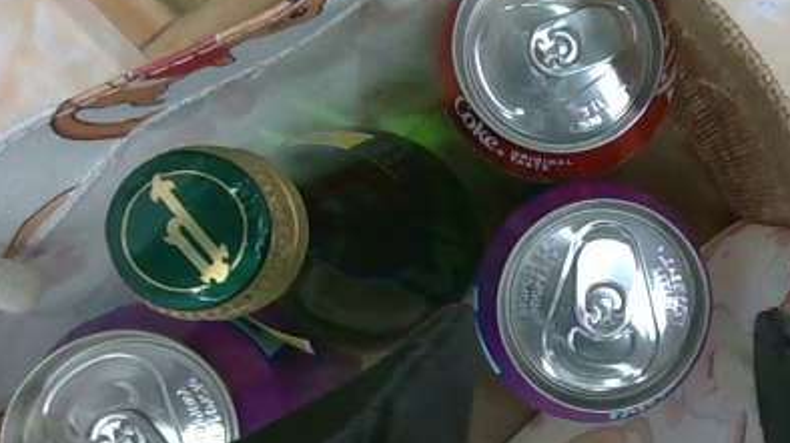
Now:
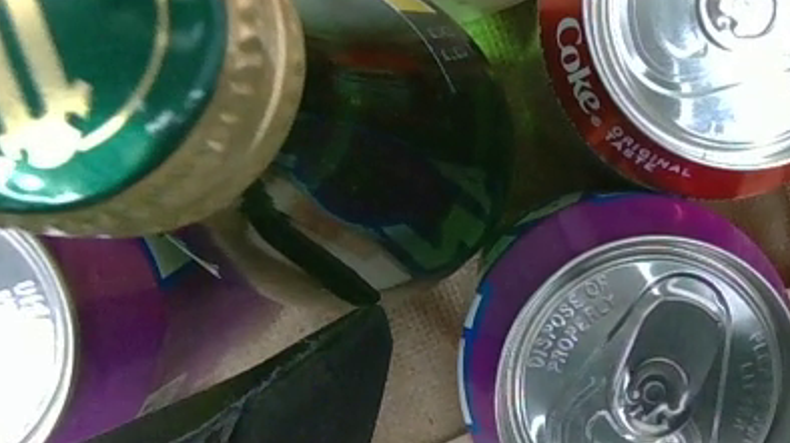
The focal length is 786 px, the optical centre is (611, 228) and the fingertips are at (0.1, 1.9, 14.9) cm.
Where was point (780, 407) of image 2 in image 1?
[693, 287]
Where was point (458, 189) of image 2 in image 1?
[434, 233]
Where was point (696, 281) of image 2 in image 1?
[604, 225]
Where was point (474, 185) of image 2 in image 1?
[443, 228]
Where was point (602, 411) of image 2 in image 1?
[575, 328]
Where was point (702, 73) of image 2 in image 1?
[552, 96]
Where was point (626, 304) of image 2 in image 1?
[565, 256]
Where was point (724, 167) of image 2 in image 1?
[591, 147]
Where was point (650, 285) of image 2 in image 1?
[575, 239]
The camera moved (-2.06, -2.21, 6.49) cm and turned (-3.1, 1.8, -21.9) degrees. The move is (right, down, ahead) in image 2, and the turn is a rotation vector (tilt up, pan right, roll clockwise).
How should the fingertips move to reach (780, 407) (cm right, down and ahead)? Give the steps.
In image 1: (693, 287)
Lens distortion: small
With the camera's turn undone = (693, 287) rotated by (3.1, -1.8, 21.9) degrees = (649, 267)
Shift in y = 267 - 407 = -140 px
Pixels from centre = 267 - 228 = 39 px
Depth = (focal length × move down - pixels from centre × move ahead) / shift = (786 × (-2.21) - 39 × 6.49) / (-140) = (-1737.06 - 253.11) / (-140) = -1990.17 / (-140) = 14.2 cm
Right of the camera = (x - centre x) × depth / focal length = (780 - 611) × 14.2 / 786 = 3.1 cm
Down from the camera = (y - centre y) × depth / focal length = (407 - 228) × 14.2 / 786 = 3.2 cm
From the fingertips = (right, down, depth) - fingertips = (3.1, 3.2, 14.2) - (0.1, 1.9, 14.9) = (3.0, 1.3, -0.7) cm
Between the fingers? maybe
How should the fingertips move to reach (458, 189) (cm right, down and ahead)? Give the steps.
In image 1: (434, 233)
Lens distortion: small
With the camera's turn undone = (434, 233) rotated by (3.1, -1.8, 21.9) degrees = (427, 119)
Shift in y = 119 - 189 = -70 px
Pixels from centre = 119 - 228 = -109 px
Depth = (focal length × move down - pixels from centre × move ahead) / shift = (786 × (-2.21) - (-109) × 6.49) / (-70) = (-1737.06 - (-707.41)) / (-70) = -1029.65 / (-70) = 14.7 cm
Right of the camera = (x - centre x) × depth / focal length = (458 - 611) × 14.7 / 786 = -2.9 cm
Down from the camera = (y - centre y) × depth / focal length = (189 - 228) × 14.7 / 786 = -0.7 cm
From the fingertips = (right, down, depth) - fingertips = (-2.9, -0.7, 14.7) - (0.1, 1.9, 14.9) = (-3.0, -2.6, -0.2) cm
Between the fingers? no
